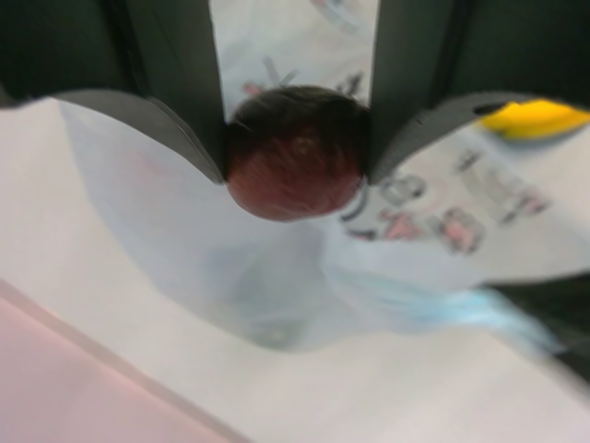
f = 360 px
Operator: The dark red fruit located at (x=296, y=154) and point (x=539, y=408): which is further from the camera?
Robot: Point (x=539, y=408).
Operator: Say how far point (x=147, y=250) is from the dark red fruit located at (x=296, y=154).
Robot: 13.9 inches.
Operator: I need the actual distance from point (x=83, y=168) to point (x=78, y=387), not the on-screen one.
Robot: 10.6 inches.
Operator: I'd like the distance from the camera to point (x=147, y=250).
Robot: 17.1 inches.
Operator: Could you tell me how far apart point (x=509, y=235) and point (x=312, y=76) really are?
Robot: 11.4 inches.
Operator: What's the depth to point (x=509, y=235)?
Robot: 16.6 inches.
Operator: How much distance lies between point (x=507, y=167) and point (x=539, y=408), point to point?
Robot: 13.4 inches.
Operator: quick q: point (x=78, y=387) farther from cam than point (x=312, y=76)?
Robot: Yes.
